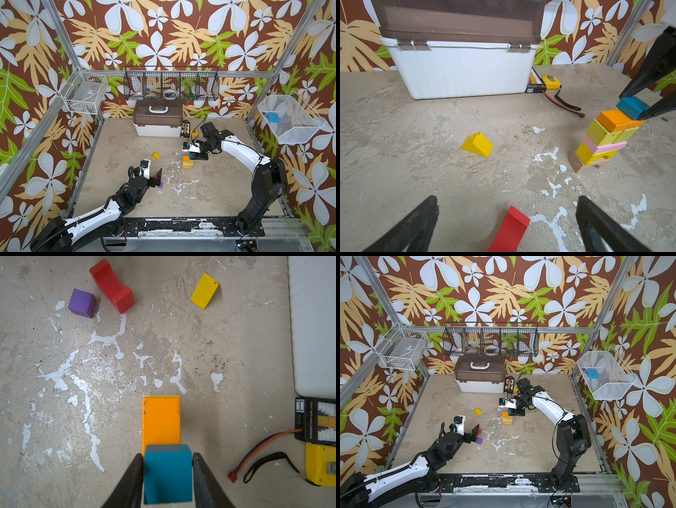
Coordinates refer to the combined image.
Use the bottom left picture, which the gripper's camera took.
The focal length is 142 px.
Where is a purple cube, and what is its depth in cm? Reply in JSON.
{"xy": [81, 303], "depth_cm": 21.1}
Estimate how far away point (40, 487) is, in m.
0.197
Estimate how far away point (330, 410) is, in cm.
23.6
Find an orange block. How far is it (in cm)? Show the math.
Pixel: (161, 419)
Endpoints: (142, 426), (180, 426)
Apparent span = 180 - 142 = 38 px
Physical span: about 2.8 cm
Distance = focal length * physical span / apparent span = 142 * 2.8 / 38 = 10.5 cm
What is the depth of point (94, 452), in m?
0.208
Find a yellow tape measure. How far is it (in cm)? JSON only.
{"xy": [324, 465], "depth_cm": 21.9}
